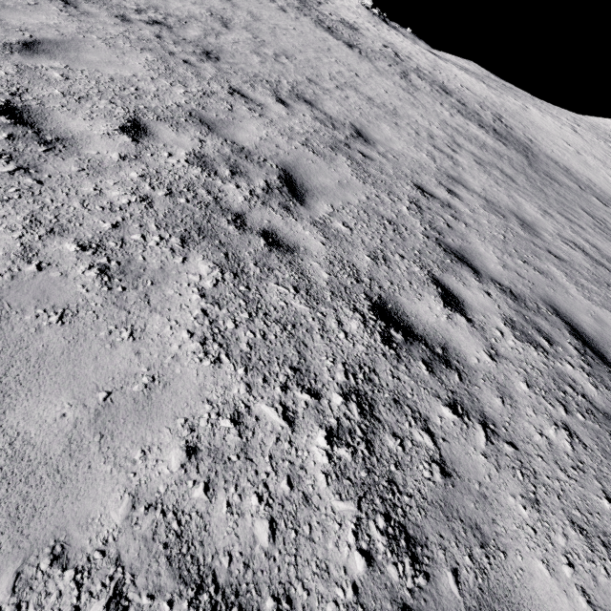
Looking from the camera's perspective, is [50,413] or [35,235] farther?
[35,235]

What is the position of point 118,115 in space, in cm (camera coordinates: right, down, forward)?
(-226, -229, 370)

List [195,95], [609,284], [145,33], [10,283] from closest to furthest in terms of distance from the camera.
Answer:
[10,283], [195,95], [609,284], [145,33]

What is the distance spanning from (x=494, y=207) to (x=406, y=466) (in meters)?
6.89

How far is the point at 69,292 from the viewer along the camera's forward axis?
1842mm

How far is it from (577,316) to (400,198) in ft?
9.89

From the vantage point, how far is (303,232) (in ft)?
10.7

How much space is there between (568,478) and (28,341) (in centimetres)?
348

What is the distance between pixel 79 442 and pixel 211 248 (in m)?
1.65

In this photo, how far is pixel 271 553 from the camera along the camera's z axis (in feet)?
4.29

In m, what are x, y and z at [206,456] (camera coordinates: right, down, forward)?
(-0.48, 0.73, 1.48)

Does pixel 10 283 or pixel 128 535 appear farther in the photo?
pixel 10 283

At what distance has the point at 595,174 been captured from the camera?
1752 centimetres

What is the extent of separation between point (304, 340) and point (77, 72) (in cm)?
502

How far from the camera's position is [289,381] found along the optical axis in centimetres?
193

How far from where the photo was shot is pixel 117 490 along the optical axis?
128cm

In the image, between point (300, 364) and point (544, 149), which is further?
point (544, 149)

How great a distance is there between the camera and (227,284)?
235cm

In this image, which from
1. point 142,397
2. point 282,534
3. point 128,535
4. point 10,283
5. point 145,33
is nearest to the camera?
point 128,535

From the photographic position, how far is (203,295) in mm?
2189

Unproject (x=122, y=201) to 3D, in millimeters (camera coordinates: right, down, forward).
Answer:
(-1563, -885, 2611)

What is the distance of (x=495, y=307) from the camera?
356cm

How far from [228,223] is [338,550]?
8.51 feet
